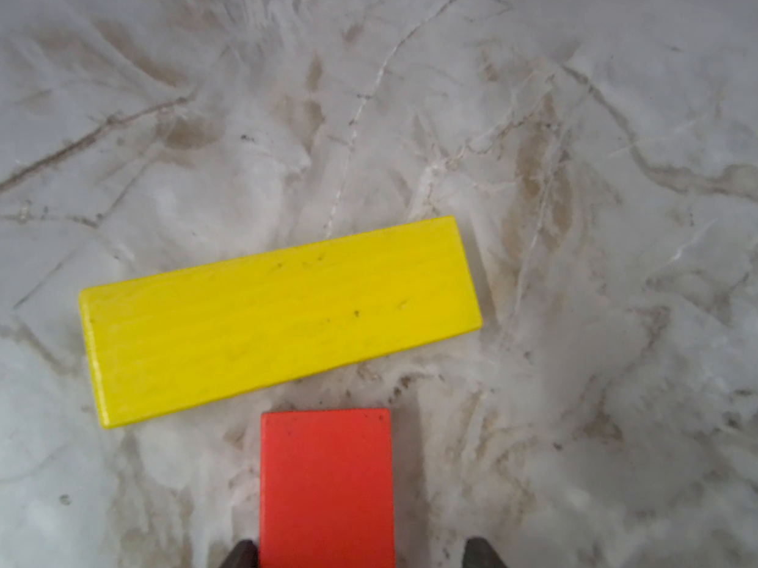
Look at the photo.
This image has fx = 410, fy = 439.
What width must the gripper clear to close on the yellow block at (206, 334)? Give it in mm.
~28 mm
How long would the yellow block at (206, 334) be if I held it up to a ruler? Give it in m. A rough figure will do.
~0.09 m
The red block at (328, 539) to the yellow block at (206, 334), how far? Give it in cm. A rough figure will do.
~5 cm
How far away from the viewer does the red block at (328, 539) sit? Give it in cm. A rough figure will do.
~9 cm
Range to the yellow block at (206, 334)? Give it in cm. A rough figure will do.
~9 cm
